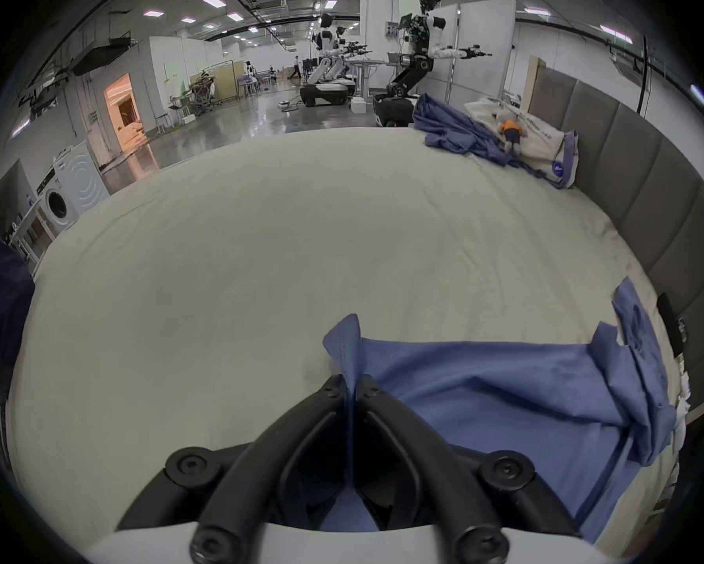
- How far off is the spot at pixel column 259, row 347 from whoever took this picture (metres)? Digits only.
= 0.157
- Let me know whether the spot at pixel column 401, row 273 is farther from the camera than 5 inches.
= yes
